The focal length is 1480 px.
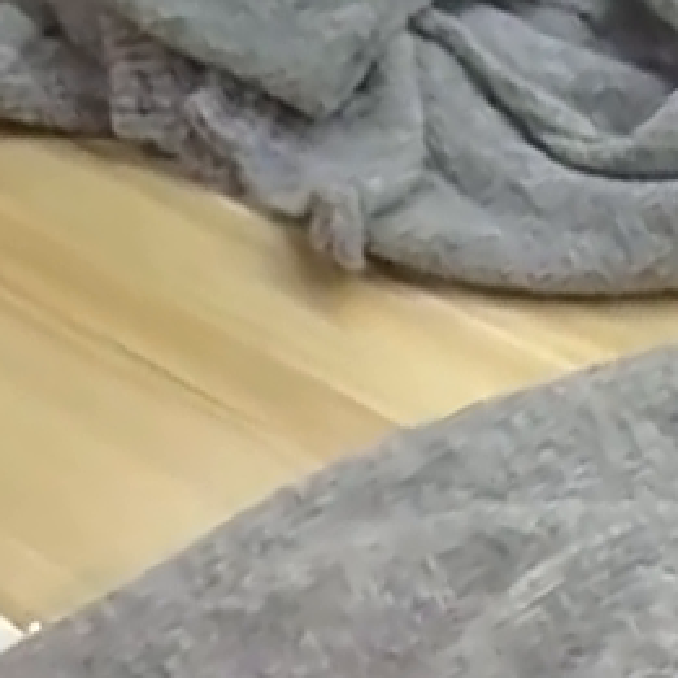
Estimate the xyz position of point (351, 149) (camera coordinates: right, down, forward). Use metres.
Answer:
(0.006, -0.095, 0.738)

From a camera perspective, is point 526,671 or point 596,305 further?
point 596,305

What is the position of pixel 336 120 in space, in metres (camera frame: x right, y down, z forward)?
(-0.001, -0.111, 0.749)

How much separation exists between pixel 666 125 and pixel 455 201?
107 mm

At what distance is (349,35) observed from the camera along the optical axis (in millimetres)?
749

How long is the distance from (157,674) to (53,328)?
209 millimetres

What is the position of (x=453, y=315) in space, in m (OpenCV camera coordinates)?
(0.053, -0.011, 0.682)

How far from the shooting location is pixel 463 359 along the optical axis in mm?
672

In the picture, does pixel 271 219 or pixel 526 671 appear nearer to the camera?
pixel 526 671

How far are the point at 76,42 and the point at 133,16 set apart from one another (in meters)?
0.047

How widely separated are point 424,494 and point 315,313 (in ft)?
0.443

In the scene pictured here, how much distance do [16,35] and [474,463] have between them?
1.141 ft

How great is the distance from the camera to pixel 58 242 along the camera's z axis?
719 mm

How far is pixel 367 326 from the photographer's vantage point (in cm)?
68.1

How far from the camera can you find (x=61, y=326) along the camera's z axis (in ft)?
2.217

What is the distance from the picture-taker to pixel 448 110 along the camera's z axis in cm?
73.8

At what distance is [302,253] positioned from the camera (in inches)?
27.87

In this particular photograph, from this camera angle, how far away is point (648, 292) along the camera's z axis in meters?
0.685

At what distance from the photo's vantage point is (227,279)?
2.290 ft
